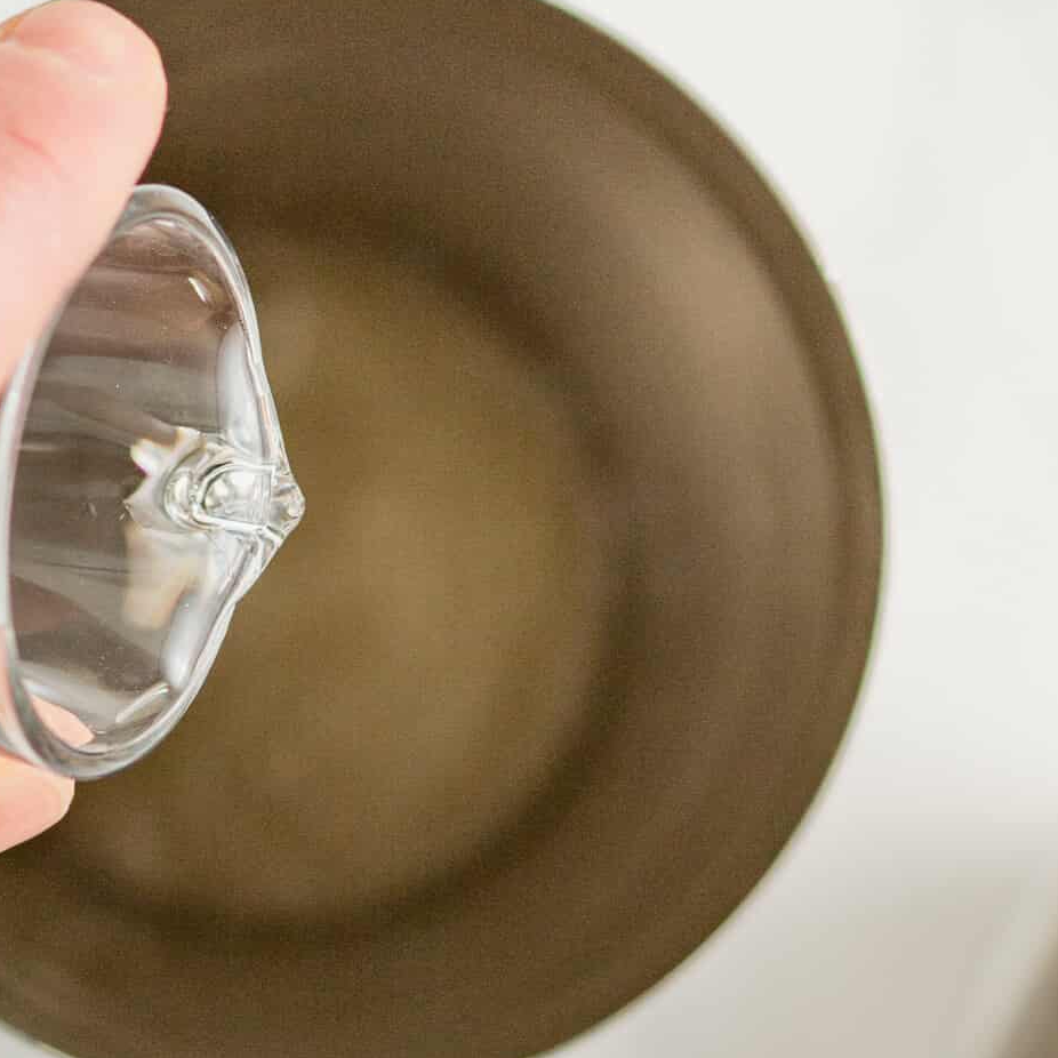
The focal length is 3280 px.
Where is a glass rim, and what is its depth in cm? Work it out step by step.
Location: (2, 521)
Endpoints: (32, 761), (149, 182)
Size in the image = √((149 - 32)² + (761 - 182)²) = 591 px
Actual size ≈ 3.9 cm
Depth = focal length × actual size / size in the image = 3280 × 3.9 / 591 = 21.6 cm
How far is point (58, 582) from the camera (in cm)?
25.8
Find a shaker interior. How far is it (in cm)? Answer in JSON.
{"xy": [682, 539], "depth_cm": 27.4}
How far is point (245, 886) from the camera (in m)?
0.281
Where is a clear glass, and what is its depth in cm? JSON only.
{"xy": [23, 510], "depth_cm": 26.1}
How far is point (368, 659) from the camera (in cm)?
28.2
